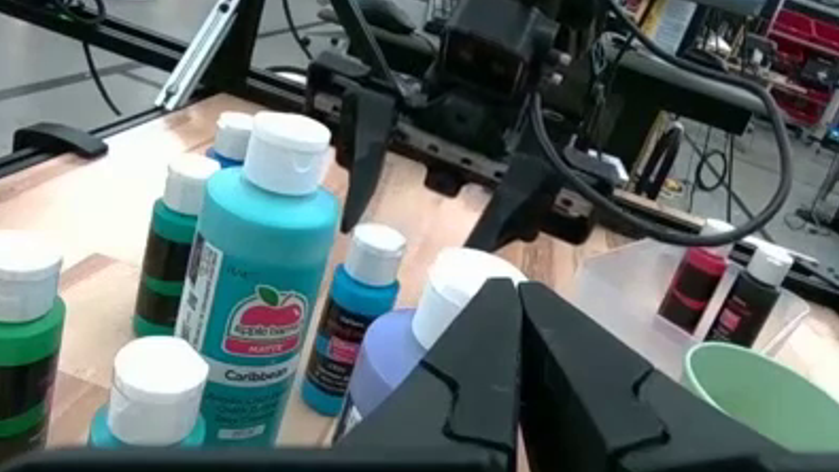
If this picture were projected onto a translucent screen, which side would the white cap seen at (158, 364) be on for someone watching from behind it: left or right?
right
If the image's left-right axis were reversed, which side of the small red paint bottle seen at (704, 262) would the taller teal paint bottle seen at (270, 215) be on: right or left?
right
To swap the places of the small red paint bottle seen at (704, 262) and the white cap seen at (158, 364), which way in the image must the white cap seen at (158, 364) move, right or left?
right
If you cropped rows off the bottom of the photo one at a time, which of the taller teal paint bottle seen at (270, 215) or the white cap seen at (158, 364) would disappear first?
the white cap
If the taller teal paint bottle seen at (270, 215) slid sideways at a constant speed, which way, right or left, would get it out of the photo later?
right
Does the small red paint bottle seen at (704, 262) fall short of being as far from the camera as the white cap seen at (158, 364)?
no
